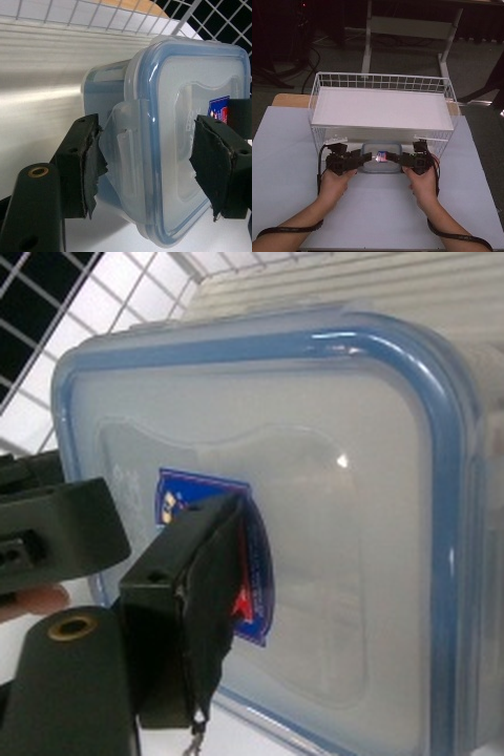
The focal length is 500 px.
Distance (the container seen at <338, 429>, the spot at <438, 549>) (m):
0.023
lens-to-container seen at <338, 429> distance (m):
0.074
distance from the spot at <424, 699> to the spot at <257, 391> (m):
0.057
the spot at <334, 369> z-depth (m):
0.072
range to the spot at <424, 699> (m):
0.078
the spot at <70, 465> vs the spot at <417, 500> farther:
spot at <70, 465>
